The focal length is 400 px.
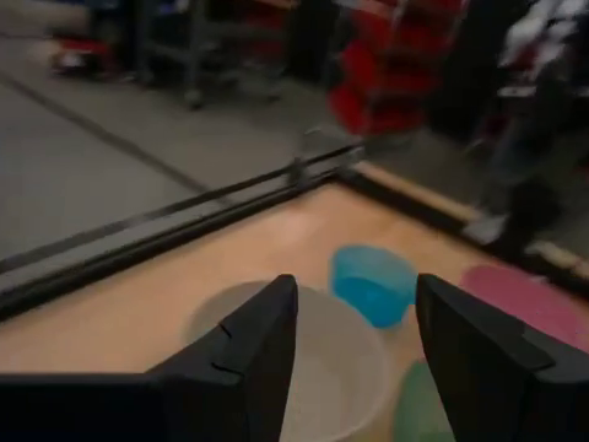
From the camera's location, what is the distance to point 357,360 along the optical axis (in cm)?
37.9

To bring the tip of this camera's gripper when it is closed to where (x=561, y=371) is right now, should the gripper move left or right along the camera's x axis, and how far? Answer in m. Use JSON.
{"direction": "right", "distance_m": 0.021}

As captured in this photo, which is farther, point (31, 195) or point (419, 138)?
point (419, 138)

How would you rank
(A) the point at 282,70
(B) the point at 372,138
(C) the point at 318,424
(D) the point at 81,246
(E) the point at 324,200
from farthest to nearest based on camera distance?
(A) the point at 282,70 → (B) the point at 372,138 → (D) the point at 81,246 → (E) the point at 324,200 → (C) the point at 318,424

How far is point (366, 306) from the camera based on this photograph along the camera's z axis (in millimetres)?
489

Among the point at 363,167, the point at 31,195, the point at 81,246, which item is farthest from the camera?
the point at 31,195

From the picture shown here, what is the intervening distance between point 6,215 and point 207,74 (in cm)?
269.6

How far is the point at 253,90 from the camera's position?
15.014ft

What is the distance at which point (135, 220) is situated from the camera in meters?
1.888

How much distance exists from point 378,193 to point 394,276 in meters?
0.320

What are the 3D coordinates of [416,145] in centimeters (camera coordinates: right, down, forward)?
(115.6, -71.2, 368.0)

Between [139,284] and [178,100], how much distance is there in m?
3.488

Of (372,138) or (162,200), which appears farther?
(372,138)

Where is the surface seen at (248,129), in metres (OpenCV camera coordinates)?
(-0.378, -0.766, 3.375)

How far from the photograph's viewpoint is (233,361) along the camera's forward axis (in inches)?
2.44

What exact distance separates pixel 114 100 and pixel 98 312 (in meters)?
3.260

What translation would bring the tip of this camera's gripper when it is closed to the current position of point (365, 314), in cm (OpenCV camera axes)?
(6.8, 9.3, 36.6)

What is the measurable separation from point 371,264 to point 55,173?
6.795 ft

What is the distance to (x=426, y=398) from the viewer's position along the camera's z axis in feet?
1.108

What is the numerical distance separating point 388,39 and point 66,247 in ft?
7.832

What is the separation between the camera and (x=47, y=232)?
168.2 centimetres

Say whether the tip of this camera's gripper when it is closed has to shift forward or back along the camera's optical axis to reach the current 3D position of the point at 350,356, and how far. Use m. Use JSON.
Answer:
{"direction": "forward", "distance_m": 0.279}

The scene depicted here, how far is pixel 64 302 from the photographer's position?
406mm

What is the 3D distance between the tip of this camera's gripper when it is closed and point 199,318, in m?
0.270

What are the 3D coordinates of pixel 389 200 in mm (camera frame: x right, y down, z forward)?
(191, -41, 786)

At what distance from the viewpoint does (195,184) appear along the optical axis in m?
2.315
